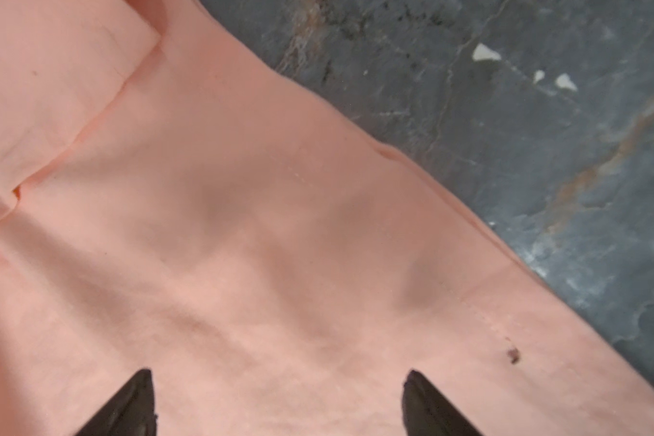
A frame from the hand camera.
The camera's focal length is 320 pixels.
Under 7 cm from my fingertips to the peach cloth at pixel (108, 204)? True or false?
false
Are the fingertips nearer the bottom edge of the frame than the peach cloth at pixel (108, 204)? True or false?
true
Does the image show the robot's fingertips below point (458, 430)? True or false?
false
